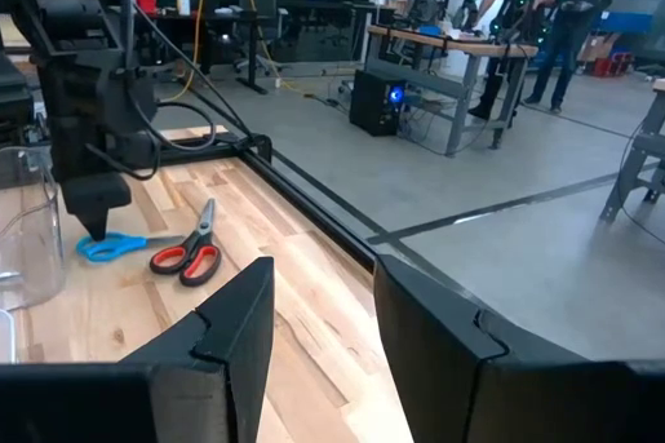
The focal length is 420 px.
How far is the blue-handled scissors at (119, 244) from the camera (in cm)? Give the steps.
True size ≈ 10.3 cm
Opposite edges: (78, 252), (168, 236)
Size in pixels = √((168 - 78)² + (252 - 236)²) = 91 px
Depth = focal length × true size / size in pixels = 420 × 10.3 / 91 = 47.5 cm
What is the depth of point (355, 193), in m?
2.663
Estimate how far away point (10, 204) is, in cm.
57.4
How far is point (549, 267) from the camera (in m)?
2.090
